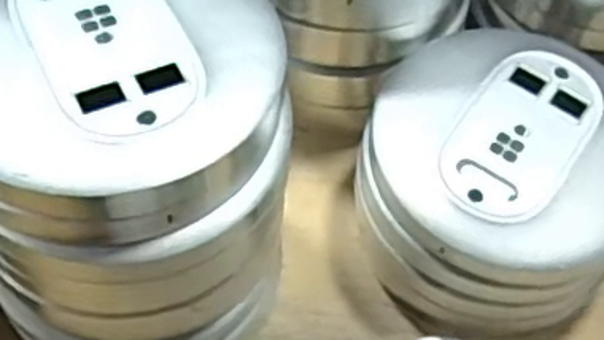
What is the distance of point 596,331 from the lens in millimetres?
450

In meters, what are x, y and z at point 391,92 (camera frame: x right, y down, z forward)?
(0.043, -0.037, 0.432)

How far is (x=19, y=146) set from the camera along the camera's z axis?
312 mm

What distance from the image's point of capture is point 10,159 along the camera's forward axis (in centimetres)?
30.9

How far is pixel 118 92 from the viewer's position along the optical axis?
0.326 m

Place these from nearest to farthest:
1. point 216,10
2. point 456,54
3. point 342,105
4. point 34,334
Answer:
point 216,10, point 34,334, point 456,54, point 342,105

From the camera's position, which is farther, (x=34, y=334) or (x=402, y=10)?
(x=402, y=10)

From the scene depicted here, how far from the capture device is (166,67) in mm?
334

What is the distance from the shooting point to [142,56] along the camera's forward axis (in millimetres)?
336

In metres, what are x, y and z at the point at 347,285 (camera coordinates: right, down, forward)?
(0.023, 0.059, 0.460)

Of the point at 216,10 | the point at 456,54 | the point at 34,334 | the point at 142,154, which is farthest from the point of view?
the point at 456,54

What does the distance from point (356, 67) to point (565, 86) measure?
111 mm

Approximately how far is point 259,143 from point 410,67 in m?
0.118

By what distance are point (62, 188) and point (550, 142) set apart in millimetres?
225

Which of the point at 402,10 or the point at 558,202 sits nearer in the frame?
the point at 558,202

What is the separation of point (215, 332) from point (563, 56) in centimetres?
21.6

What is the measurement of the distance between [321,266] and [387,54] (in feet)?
0.380

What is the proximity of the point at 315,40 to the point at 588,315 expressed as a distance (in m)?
0.201

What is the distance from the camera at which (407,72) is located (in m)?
0.439

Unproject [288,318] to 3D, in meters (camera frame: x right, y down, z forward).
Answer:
(-0.007, 0.074, 0.447)

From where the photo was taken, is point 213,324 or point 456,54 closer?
point 213,324

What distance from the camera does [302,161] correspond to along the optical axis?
0.504 meters

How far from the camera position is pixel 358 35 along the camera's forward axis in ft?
1.529
